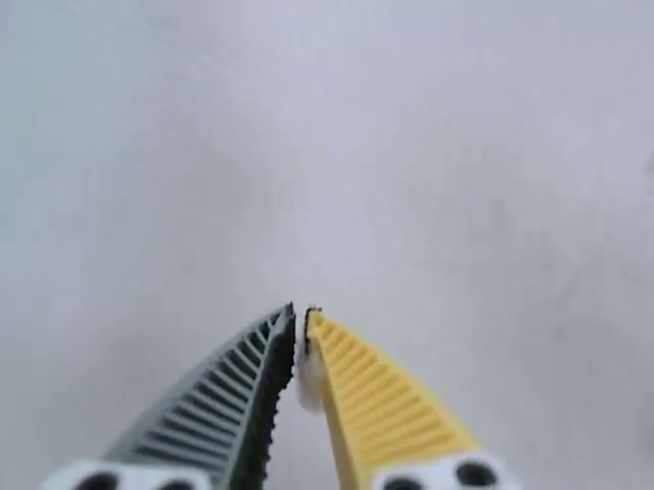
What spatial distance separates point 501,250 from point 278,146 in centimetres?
12.7

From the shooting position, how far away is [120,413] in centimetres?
23.5

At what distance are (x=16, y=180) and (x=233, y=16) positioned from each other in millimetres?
157

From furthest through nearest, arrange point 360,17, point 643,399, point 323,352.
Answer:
point 360,17 > point 643,399 > point 323,352

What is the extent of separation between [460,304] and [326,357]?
0.129 metres

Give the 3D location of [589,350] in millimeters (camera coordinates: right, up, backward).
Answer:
(119, -47, -212)

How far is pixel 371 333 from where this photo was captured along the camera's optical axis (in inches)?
8.89

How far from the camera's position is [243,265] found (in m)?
0.240

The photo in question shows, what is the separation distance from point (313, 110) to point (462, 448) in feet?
0.671

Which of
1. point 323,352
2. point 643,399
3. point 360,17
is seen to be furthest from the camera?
point 360,17

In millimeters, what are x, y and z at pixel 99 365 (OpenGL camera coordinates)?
(-118, -62, -241)

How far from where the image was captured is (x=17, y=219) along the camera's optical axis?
0.263 meters

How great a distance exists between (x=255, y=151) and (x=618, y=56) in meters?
0.193

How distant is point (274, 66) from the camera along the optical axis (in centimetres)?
26.0

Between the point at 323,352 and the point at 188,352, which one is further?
the point at 188,352

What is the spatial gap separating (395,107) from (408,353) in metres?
0.128

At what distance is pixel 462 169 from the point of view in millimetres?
234

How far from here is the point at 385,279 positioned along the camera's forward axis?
0.753ft

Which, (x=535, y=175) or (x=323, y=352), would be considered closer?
(x=323, y=352)

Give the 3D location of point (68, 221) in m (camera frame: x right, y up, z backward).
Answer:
(-0.144, 0.015, -0.259)

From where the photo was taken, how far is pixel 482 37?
0.808 feet

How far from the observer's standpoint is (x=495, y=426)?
0.695 ft

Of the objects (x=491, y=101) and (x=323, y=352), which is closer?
(x=323, y=352)
